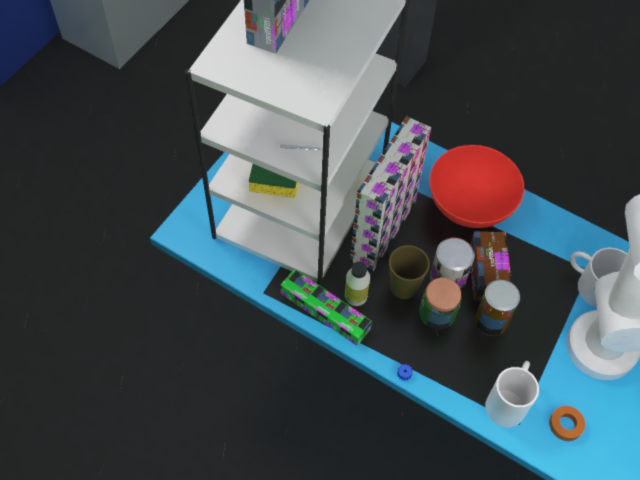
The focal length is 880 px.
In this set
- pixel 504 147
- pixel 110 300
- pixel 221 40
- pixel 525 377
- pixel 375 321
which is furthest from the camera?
pixel 504 147

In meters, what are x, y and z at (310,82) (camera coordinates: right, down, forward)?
(-0.015, -0.250, 1.394)

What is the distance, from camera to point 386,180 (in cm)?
160.9

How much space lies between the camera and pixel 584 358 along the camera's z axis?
1.683m

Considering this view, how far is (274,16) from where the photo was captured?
1.350 m

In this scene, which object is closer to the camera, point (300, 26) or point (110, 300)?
point (300, 26)

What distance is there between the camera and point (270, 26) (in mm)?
1373

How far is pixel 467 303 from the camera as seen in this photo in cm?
177.7

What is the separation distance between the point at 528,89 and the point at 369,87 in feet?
5.539

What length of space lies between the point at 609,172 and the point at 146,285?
5.180 ft

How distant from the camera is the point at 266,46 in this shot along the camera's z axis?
141.6cm

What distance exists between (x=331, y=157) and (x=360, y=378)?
1179mm

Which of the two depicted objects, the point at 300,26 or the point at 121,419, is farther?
the point at 121,419

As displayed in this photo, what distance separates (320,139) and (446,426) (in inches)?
48.78

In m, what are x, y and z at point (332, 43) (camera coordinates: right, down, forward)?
(0.021, -0.322, 1.437)

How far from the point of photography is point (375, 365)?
1.704m

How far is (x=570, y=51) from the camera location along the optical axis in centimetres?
323.8
